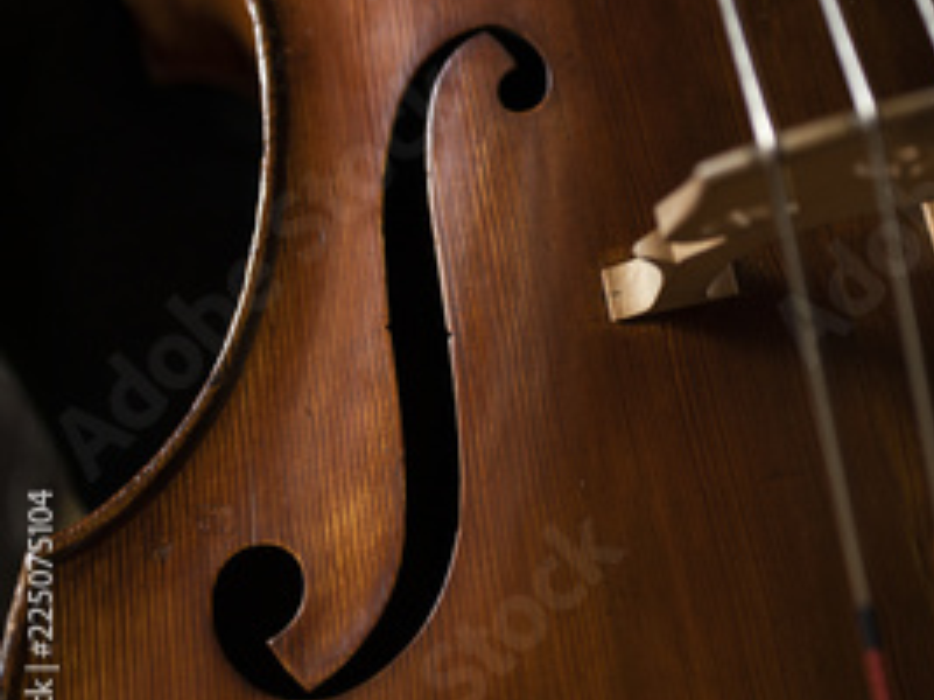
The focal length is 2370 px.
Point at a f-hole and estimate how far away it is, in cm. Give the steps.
Pixel: (425, 418)
Edges: (306, 698), (494, 26)
Apparent size = sqrt((494 - 306)^2 + (698 - 26)^2) = 698 px
Real size: about 19.8 cm
Depth = focal length * real size / apparent size = 2370 * 19.8 / 698 = 67.2 cm
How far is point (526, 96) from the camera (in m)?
0.706
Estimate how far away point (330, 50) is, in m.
0.729
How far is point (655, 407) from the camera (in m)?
0.653
